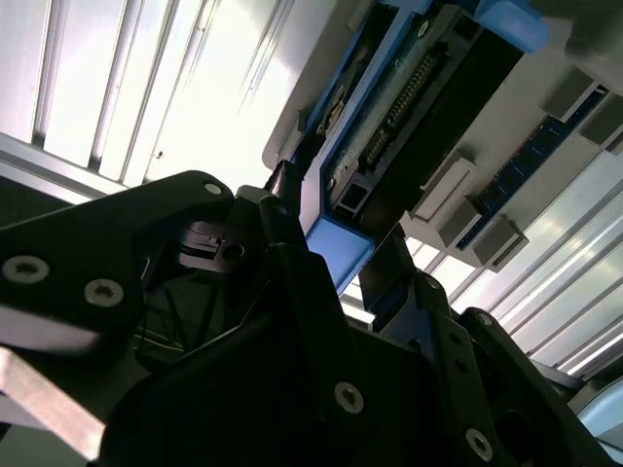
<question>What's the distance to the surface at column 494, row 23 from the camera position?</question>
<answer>3.5 inches</answer>
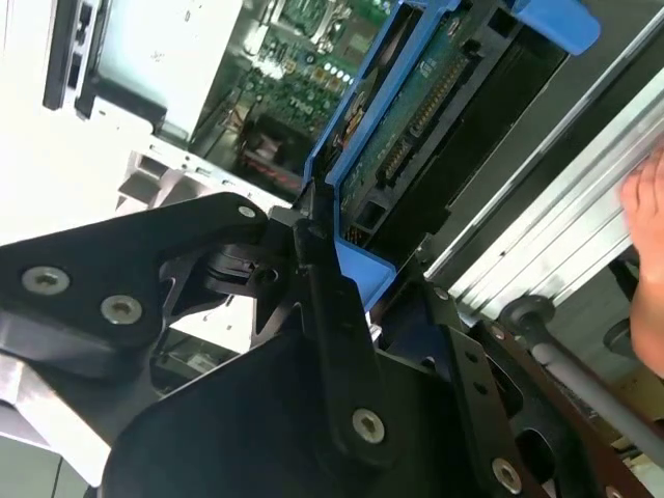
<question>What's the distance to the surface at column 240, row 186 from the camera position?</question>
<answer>12.9 inches</answer>
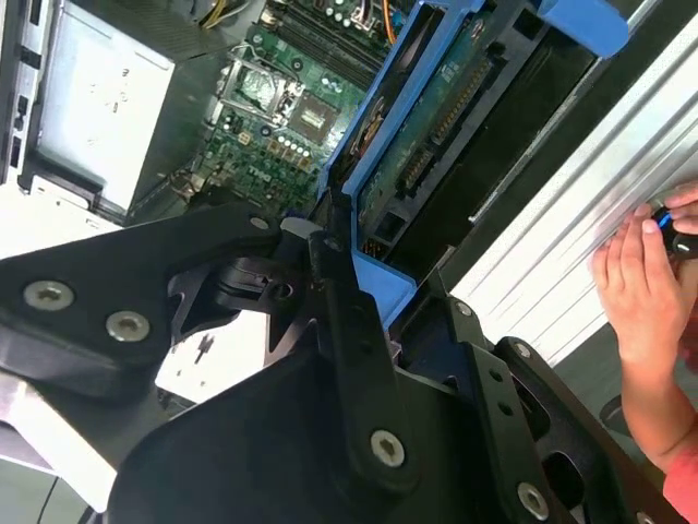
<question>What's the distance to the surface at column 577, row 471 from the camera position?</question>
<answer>3.7 inches</answer>
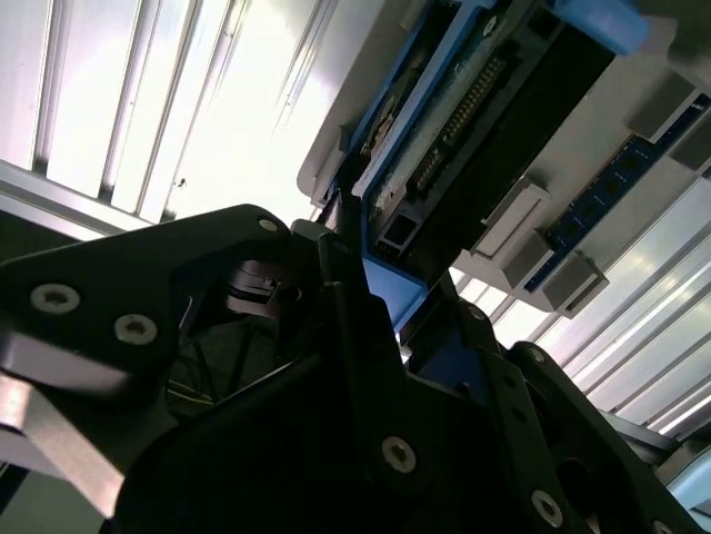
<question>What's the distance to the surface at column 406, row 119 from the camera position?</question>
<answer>5.6 inches</answer>
